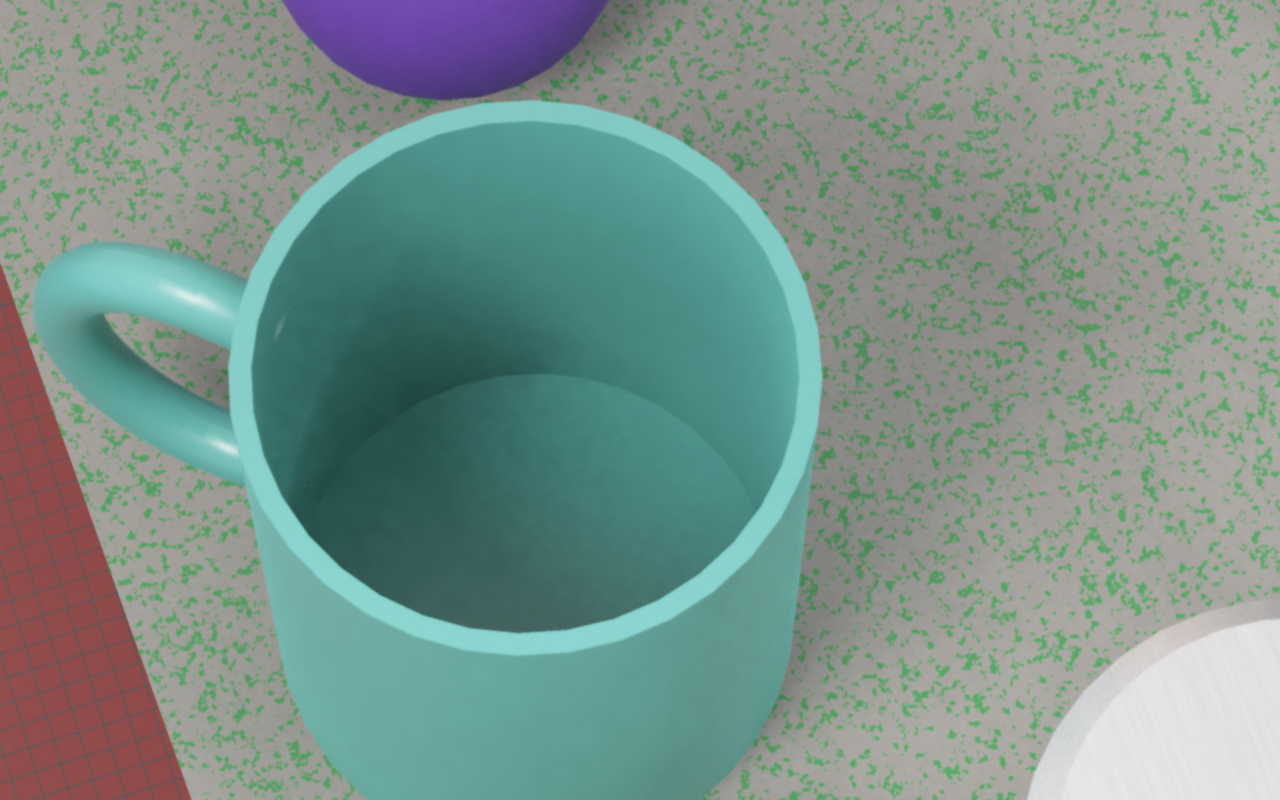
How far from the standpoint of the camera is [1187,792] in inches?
24.18

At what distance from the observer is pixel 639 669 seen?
2.121 ft

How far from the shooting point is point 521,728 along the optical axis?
66.1 cm

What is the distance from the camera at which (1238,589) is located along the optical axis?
2.427 ft

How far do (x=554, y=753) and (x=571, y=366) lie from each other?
0.088 meters

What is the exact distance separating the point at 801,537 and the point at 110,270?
0.337 feet

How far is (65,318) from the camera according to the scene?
67.9cm

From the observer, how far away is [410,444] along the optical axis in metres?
0.743

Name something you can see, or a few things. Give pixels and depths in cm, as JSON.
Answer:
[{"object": "mug", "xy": [498, 449], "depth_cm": 74.2}]

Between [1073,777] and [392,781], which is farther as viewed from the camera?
[392,781]

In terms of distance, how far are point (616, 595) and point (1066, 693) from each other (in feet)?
0.229

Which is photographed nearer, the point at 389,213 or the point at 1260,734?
the point at 1260,734

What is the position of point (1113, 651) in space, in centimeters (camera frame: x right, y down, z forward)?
(7.2, 3.8, 73.6)

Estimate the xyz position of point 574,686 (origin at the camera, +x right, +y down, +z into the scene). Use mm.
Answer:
(-9, 38, 645)

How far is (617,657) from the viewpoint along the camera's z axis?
0.637 meters

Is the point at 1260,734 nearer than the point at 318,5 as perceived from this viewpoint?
Yes

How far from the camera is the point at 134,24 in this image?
0.772 metres

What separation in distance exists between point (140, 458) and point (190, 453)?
3.0 centimetres
